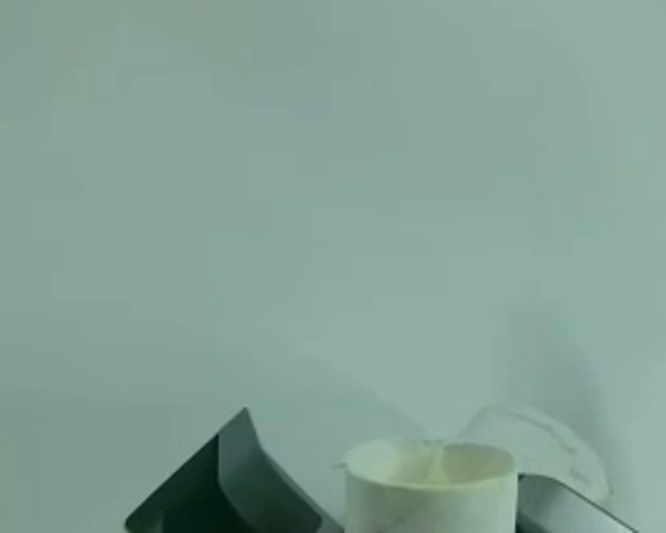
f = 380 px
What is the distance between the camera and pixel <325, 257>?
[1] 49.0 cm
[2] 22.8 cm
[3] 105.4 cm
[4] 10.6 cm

[2]

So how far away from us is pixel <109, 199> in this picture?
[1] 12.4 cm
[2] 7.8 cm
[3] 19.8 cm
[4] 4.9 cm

[3]

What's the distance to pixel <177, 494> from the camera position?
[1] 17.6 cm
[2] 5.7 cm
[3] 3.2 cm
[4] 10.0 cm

[1]

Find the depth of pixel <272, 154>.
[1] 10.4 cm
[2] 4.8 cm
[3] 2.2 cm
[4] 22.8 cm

[4]

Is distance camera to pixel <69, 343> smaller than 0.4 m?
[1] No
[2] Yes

[2]

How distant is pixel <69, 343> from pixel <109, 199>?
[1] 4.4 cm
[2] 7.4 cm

[2]

